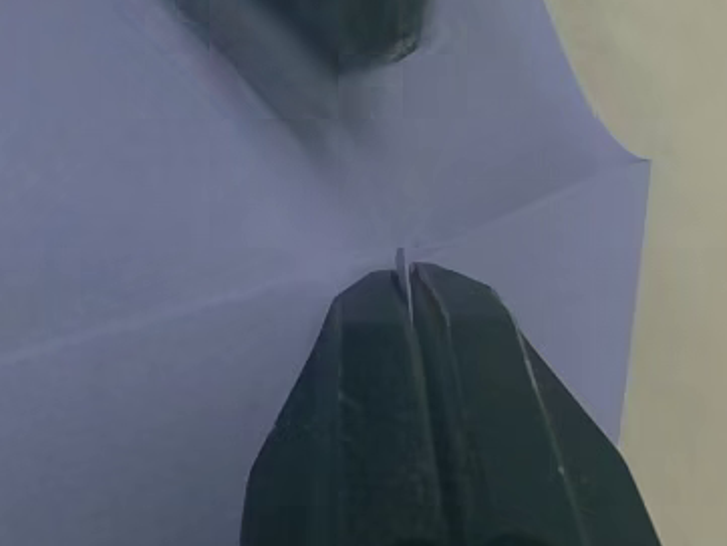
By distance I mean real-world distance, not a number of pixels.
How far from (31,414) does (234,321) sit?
2.4 cm

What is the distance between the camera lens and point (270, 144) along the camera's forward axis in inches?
4.06

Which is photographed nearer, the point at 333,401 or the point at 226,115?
the point at 333,401

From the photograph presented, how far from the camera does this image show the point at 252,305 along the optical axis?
0.10 m

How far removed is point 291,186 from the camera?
0.10 m

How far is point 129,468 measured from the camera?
8.3 centimetres

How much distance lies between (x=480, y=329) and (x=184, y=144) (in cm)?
4.6

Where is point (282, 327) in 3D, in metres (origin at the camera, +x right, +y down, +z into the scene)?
(-0.010, 0.006, 0.095)

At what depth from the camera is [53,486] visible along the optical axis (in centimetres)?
8.0

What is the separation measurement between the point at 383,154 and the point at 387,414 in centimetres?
5.3

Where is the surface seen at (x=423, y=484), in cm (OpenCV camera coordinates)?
(0.5, 1.7, 6.4)

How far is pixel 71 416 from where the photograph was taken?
82 millimetres

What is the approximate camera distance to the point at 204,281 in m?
0.09

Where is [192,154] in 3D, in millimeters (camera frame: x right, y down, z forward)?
(-22, -15, 98)

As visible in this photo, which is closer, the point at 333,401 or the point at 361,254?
the point at 333,401

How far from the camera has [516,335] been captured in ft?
0.25

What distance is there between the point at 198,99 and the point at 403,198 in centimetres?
3.2

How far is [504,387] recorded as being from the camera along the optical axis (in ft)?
0.23

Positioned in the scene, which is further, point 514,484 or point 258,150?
point 258,150

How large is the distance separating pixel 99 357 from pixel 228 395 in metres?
0.01
